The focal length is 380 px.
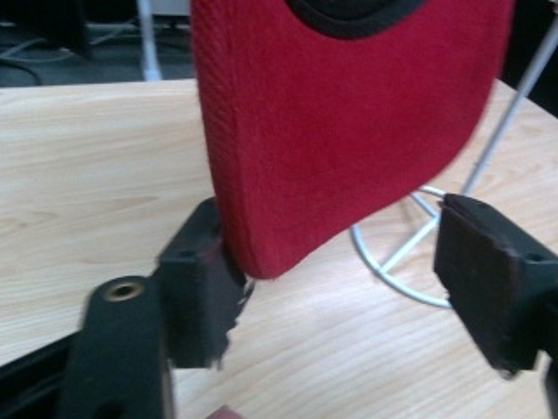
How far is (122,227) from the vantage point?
0.291m

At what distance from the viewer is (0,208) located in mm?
290

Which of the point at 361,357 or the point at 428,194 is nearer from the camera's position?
the point at 361,357

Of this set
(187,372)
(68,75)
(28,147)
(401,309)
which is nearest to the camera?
(187,372)

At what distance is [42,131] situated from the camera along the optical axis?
0.359 metres

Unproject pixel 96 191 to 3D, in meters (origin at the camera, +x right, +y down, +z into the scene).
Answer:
(-0.146, -0.015, 0.315)

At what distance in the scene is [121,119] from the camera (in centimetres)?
38.7

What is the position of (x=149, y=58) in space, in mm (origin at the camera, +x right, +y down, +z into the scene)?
(-508, -595, 1527)

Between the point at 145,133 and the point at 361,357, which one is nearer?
the point at 361,357

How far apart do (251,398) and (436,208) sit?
0.236 metres

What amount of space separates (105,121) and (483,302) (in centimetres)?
38.6

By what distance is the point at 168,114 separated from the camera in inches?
15.94

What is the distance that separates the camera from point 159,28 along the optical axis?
1.927m

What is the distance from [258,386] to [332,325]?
6.2 centimetres

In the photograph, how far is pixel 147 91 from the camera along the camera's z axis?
430mm

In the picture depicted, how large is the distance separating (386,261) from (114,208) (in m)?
0.217

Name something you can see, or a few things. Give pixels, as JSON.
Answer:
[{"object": "brim", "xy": [347, 112]}]

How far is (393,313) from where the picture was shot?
263 millimetres
